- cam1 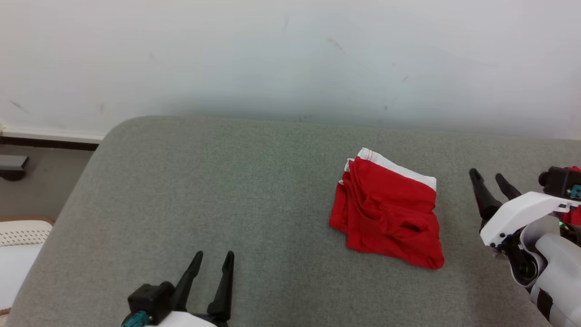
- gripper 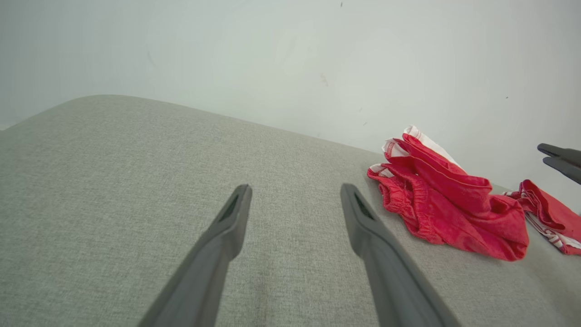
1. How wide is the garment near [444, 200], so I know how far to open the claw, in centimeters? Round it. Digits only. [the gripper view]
9
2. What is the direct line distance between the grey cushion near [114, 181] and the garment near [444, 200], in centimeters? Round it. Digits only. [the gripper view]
35
